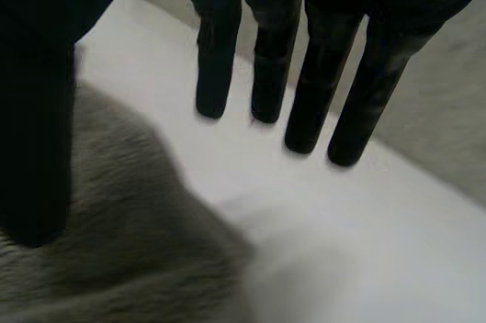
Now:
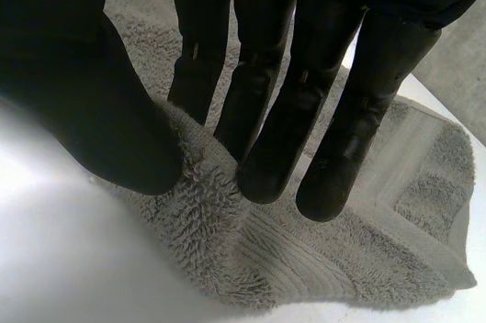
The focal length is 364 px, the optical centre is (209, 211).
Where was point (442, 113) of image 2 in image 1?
[390, 158]
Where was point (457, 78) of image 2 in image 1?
[395, 120]
